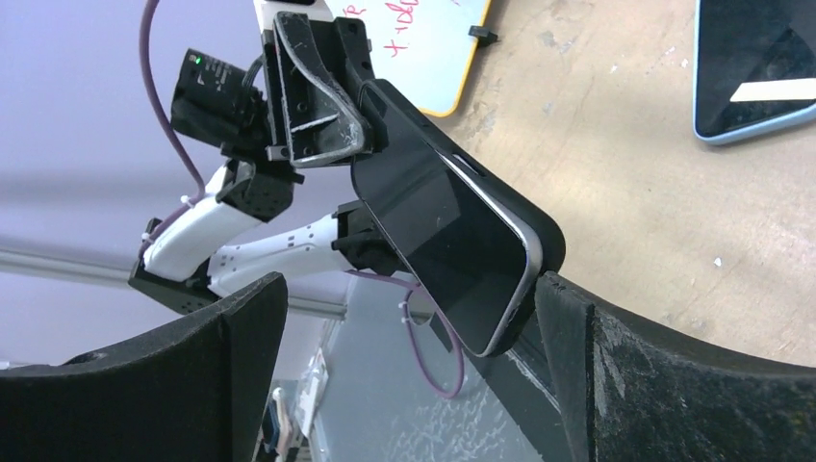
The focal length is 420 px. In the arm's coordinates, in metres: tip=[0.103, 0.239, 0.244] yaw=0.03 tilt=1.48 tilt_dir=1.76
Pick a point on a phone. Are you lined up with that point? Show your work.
Phone: pixel (469, 245)
Spot straight below the gripper: (489, 296)
Error right in the image ≈ 0.000 m
Error up in the image ≈ 0.020 m
Image right, in the arm's axes = (cos(yaw), sin(yaw)) = (cos(0.03), sin(0.03)) = (1.000, 0.030)
Image up, in the arm's axes = (-sin(yaw), cos(yaw)) = (-0.030, 1.000)
Move = error right · image right + error up · image up = 0.000 · (1.000, 0.030) + 0.020 · (-0.030, 1.000) = (-0.001, 0.020) m
Goal = tip + move = (0.103, 0.239) + (-0.001, 0.020) = (0.102, 0.259) m
Length of the move = √((-0.001)² + 0.020²) = 0.02002 m
Lined up (within 0.02 m)? 0.02002 ≥ 0.02, so no
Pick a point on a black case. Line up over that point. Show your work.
Black case: pixel (494, 187)
Spot straight below the gripper: (489, 296)
Error right in the image ≈ 0.022 m
Error up in the image ≈ 0.034 m
Image right, in the arm's axes = (cos(yaw), sin(yaw)) = (cos(0.03), sin(0.03)) = (1.000, 0.030)
Image up, in the arm's axes = (-sin(yaw), cos(yaw)) = (-0.030, 1.000)
Move = error right · image right + error up · image up = 0.022 · (1.000, 0.030) + 0.034 · (-0.030, 1.000) = (0.021, 0.035) m
Goal = tip + move = (0.103, 0.239) + (0.021, 0.035) = (0.124, 0.274) m
Length of the move = √(0.021² + 0.035²) = 0.041 m
Lined up before the move (within 0.02 m)? 0.041 ≥ 0.02, so no
